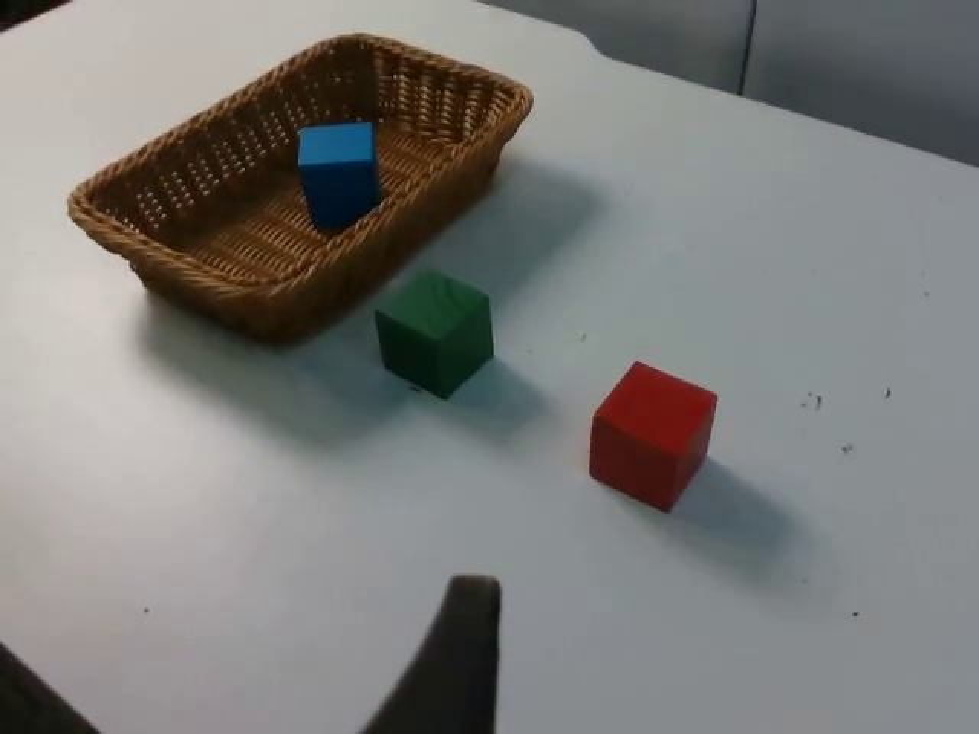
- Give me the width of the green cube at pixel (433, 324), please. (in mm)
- 74 mm
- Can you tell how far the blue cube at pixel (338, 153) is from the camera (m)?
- 0.636 m
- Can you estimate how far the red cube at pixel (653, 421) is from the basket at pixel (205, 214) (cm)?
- 38.0 cm
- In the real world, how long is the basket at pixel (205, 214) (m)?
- 0.296 m
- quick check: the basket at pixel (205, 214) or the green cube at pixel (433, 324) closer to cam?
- The green cube
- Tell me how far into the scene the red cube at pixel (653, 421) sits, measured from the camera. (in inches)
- 18.8 in
